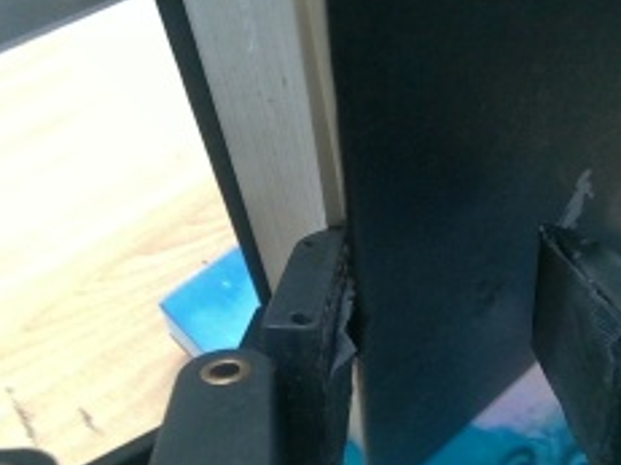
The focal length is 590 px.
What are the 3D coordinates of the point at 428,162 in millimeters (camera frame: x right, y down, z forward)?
(18, -11, 88)

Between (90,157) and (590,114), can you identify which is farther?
(90,157)

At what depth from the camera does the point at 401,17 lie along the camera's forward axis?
6.9 cm

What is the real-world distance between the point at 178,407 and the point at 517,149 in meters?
0.070

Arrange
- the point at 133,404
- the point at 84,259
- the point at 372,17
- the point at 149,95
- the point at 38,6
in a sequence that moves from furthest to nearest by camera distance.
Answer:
the point at 38,6 > the point at 149,95 > the point at 84,259 > the point at 133,404 > the point at 372,17

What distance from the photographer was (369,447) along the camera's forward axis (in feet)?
0.539

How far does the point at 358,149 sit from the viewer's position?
78 millimetres

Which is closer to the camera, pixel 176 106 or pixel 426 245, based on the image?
pixel 426 245

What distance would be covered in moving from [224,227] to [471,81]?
25.5 centimetres

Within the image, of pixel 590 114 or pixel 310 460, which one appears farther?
pixel 590 114

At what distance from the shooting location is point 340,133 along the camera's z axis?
0.076 metres

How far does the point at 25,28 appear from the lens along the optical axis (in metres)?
1.612

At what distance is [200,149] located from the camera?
368 millimetres

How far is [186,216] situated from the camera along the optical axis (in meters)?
0.334

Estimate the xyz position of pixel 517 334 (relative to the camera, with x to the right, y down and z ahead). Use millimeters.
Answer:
(67, 33, 182)

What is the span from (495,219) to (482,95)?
0.113 ft

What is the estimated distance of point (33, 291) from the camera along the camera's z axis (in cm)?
31.3

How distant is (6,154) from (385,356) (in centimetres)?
33.6

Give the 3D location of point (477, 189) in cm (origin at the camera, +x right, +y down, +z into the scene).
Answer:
(2.9, -0.8, 9.9)

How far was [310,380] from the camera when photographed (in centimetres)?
7.3

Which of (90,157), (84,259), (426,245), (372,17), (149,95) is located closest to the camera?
(372,17)

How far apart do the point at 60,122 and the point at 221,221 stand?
14.6 cm
